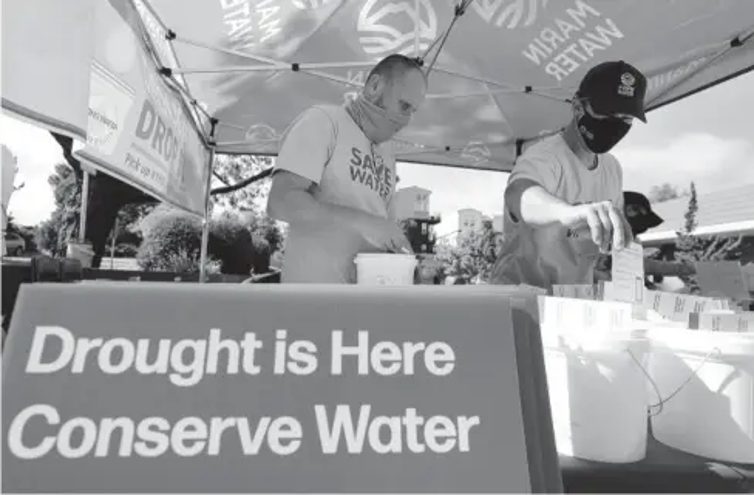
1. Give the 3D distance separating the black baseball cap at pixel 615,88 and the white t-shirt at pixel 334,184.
103 cm
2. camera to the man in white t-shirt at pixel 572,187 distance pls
252 cm
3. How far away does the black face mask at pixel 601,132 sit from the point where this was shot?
242 cm
